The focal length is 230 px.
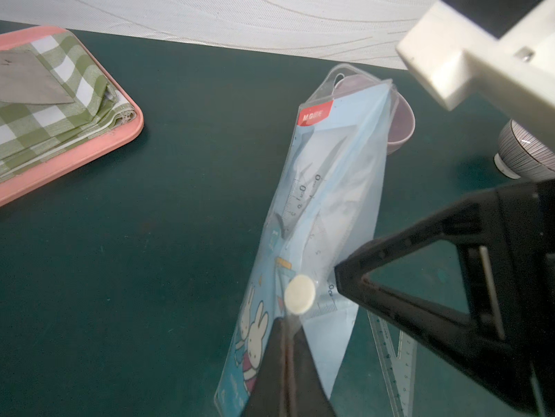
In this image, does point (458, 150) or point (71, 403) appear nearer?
point (71, 403)

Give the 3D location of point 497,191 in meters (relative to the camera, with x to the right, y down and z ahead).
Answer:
(0.075, -0.005, 0.077)

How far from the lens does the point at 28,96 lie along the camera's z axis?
26.3cm

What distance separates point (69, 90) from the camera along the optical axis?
283 millimetres

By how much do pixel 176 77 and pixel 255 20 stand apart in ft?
0.522

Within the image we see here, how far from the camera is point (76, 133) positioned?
0.264m

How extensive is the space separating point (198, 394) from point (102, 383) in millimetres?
73

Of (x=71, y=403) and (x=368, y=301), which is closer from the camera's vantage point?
(x=368, y=301)

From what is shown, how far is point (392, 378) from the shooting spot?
0.221 meters

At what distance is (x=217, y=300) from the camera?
0.224 m

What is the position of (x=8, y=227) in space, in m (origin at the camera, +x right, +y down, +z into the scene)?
(-0.246, 0.016, 0.222)

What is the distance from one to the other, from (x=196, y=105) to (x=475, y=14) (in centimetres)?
31.7

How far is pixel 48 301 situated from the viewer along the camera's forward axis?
20.3 centimetres

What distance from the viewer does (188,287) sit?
0.225 metres

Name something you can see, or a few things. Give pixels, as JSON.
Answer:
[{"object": "pink bowl", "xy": [401, 126]}, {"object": "clear set square", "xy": [395, 361]}, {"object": "clear ruler", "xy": [299, 196]}]

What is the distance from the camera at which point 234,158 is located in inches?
11.63

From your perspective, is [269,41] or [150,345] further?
[269,41]

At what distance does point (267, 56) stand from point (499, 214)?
0.418m
